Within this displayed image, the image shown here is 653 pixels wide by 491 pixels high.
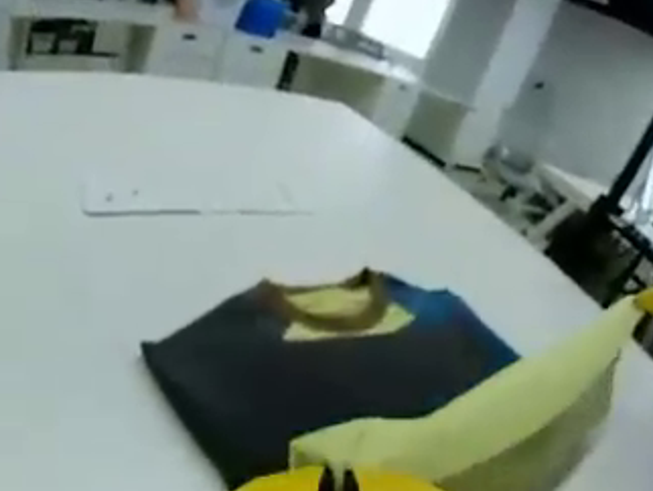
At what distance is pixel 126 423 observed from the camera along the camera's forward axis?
0.229m

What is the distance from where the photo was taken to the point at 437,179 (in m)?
0.884

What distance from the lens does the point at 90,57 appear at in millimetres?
3603

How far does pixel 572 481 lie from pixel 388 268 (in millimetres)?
305

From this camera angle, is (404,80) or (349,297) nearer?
(349,297)

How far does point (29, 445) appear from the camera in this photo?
187 mm

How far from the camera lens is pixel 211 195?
0.496m

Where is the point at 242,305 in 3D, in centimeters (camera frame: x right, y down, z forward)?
(-7.0, 4.9, 34.8)

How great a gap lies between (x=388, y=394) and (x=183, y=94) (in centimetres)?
74.9

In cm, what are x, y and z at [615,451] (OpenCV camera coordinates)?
(30.7, 21.0, 34.0)

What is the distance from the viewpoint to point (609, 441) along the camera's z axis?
35.1 cm

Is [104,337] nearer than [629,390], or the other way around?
[104,337]

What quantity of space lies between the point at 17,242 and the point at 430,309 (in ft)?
1.379

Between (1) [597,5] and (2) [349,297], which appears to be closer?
(2) [349,297]

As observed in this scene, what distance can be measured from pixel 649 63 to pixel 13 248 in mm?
4942

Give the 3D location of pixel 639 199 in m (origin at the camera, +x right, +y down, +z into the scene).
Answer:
(0.625, -0.108, 0.694)

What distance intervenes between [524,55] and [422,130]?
1.351 meters

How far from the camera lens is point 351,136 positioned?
0.936 m

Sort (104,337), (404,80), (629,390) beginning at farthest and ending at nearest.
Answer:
1. (404,80)
2. (629,390)
3. (104,337)

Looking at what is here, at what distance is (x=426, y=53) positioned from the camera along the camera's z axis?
4.477 metres

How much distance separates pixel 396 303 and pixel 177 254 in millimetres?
221

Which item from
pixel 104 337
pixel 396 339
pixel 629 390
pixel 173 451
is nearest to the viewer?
pixel 173 451

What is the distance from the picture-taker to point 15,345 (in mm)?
236
